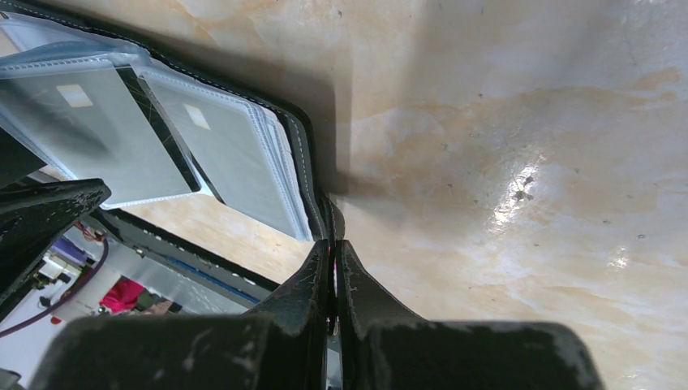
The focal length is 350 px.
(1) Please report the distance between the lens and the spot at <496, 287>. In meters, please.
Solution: About 0.160m.
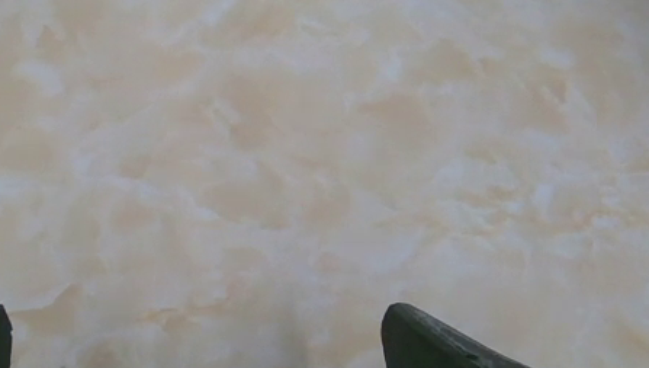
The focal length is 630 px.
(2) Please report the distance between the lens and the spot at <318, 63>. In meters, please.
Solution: About 0.285m.
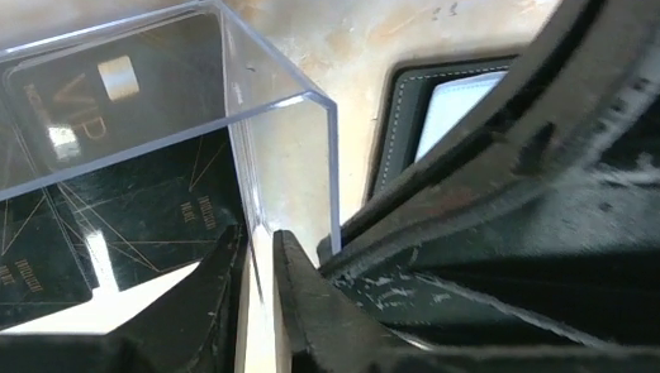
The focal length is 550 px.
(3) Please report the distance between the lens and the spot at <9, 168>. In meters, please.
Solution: About 0.138m.
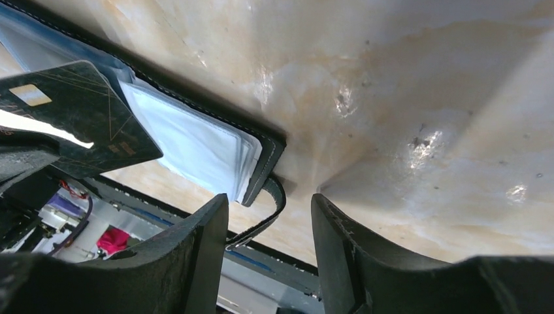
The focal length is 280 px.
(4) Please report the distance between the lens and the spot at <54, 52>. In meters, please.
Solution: About 0.126m.
